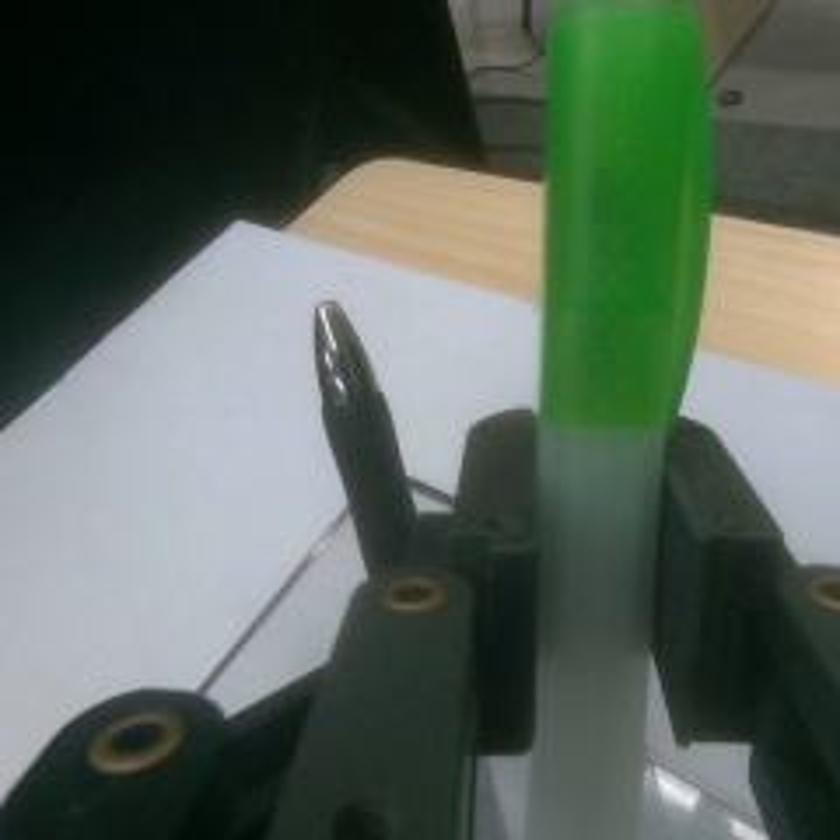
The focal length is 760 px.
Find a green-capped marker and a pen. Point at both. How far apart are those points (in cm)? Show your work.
Green-capped marker: at (628, 82), depth ≈ 6.9 cm
Pen: at (355, 407), depth ≈ 12.3 cm
Gap across the image ≈ 4.6 cm
Depth gap = 12.3 - 6.9 = 5.4 cm
Distance = √(gap across the image² + depth gap²) = √(4.6² + 5.4²) = 7.1 cm
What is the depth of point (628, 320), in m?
0.075
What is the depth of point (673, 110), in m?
0.070
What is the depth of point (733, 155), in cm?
146.7
